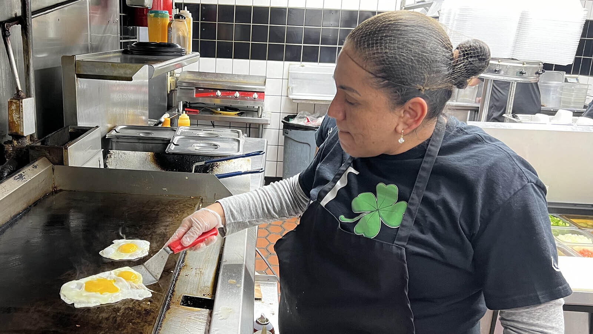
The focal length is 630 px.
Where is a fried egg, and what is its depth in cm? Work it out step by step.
Pixel: (105, 288)
Endpoints: (60, 294), (145, 286)
Size in the image = sqrt((145 - 60)^2 + (294 - 286)^2) = 85 px
Real size ≈ 16.5 cm
Depth = focal length * real size / size in the image = 630 * 16.5 / 85 = 122.3 cm
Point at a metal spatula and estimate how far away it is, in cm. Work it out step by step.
Pixel: (162, 256)
Endpoints: (141, 274), (216, 228)
Size in the image = sqrt((216 - 141)^2 + (274 - 228)^2) = 88 px
Real size ≈ 17.9 cm
Depth = focal length * real size / size in the image = 630 * 17.9 / 88 = 128.1 cm
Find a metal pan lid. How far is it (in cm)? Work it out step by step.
Pixel: (206, 146)
Endpoints: (167, 146), (242, 147)
Size in the image = sqrt((242 - 167)^2 + (147 - 146)^2) = 75 px
Real size ≈ 24.1 cm
Depth = focal length * real size / size in the image = 630 * 24.1 / 75 = 202.4 cm
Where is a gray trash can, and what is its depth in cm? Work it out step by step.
Pixel: (297, 147)
Endpoints: (295, 174), (296, 115)
Size in the image = sqrt((296 - 295)^2 + (174 - 115)^2) = 59 px
Real size ≈ 37.1 cm
Depth = focal length * real size / size in the image = 630 * 37.1 / 59 = 396.2 cm
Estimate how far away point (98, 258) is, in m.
1.328
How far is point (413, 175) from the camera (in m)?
1.193
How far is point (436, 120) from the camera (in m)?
1.184
